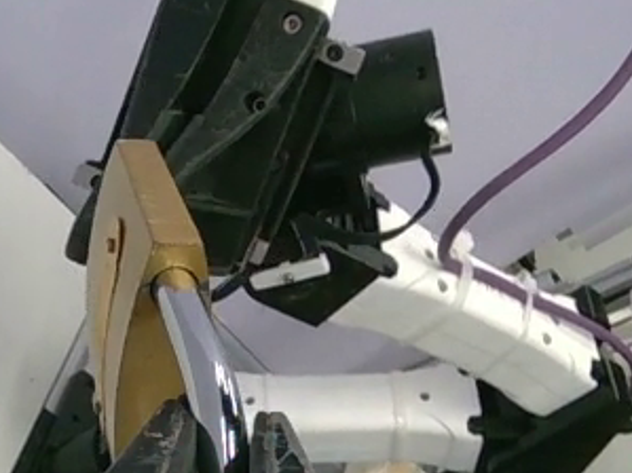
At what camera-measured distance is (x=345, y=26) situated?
0.794 metres

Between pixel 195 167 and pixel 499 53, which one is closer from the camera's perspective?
pixel 195 167

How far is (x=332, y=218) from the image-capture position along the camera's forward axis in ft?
1.466

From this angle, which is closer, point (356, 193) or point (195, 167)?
point (195, 167)

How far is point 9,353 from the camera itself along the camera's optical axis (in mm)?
706

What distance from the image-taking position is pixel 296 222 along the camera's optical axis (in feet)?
1.411

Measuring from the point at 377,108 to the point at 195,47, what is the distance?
0.107 meters

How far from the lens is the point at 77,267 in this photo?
81.8 centimetres

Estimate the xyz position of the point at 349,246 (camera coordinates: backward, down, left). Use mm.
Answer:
(-454, 5, -16)

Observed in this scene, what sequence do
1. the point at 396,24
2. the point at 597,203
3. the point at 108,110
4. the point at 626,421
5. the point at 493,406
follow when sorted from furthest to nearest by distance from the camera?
the point at 597,203 > the point at 108,110 > the point at 396,24 > the point at 493,406 > the point at 626,421

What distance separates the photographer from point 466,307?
1.666ft

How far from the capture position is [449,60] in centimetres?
81.2

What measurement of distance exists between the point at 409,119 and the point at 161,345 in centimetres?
25.9

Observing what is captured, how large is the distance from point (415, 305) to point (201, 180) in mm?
209

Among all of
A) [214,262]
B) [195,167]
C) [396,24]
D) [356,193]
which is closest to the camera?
[195,167]

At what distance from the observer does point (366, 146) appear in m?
0.410

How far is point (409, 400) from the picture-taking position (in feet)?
2.016

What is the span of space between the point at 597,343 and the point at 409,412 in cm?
12.7

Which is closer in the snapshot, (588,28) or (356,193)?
(356,193)

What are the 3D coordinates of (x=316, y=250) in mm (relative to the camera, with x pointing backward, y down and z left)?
(-440, 7, 1)

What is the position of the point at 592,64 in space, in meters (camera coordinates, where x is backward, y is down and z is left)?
(-0.811, -0.145, -0.235)

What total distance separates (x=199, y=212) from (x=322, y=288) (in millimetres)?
150

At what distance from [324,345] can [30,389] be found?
0.340 m
